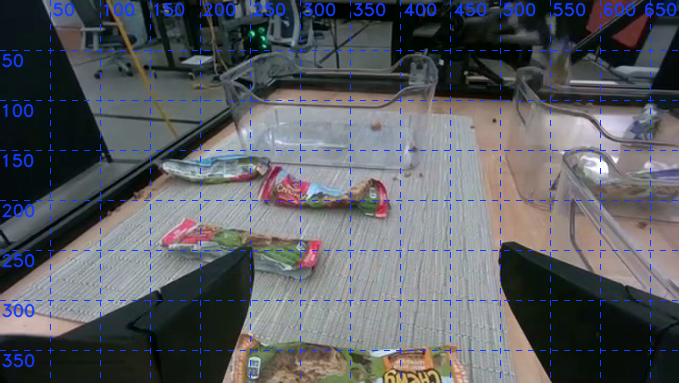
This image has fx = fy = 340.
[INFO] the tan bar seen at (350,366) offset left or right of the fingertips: Left 6 mm.
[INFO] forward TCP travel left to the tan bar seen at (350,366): 56 mm.
